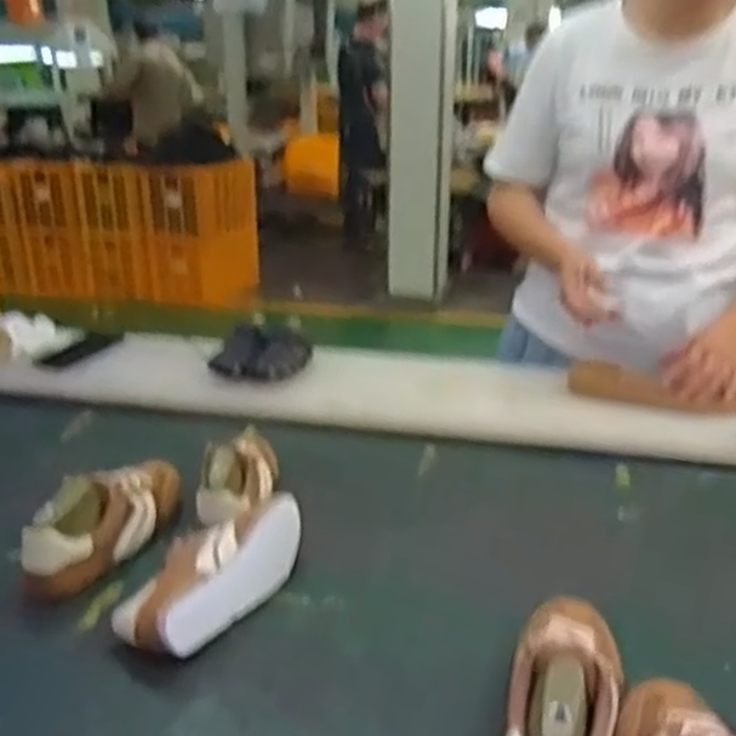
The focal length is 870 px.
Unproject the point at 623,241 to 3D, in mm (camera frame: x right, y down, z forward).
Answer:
(395, -193, 1378)

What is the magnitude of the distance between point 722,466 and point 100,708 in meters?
0.88

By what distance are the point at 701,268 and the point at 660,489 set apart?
39.8 centimetres

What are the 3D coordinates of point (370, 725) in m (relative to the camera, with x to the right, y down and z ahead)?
(0.002, 0.304, 0.722)

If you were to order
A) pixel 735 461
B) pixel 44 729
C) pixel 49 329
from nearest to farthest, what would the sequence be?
pixel 44 729 < pixel 735 461 < pixel 49 329

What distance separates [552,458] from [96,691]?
28.35 inches

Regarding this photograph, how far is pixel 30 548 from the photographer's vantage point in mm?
877

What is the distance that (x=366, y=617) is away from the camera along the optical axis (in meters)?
0.84

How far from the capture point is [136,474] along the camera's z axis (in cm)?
102.2

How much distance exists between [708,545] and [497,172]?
0.72 meters

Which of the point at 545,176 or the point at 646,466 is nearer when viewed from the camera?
the point at 646,466

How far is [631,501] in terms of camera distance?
44.35 inches

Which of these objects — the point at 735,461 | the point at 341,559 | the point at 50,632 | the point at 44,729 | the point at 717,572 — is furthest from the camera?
the point at 341,559

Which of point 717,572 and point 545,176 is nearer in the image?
point 717,572

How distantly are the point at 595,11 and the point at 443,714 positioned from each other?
110.2 cm

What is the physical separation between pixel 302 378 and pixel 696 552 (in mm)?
654

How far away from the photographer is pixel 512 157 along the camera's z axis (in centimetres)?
146.6

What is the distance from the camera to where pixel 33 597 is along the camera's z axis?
2.821ft

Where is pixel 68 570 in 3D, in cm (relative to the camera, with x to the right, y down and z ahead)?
(-31.1, 21.0, 88.4)

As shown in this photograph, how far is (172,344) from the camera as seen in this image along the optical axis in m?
1.45

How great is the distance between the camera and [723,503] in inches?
44.41

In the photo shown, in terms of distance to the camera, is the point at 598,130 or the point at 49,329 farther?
the point at 49,329

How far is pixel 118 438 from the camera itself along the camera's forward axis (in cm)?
127.5
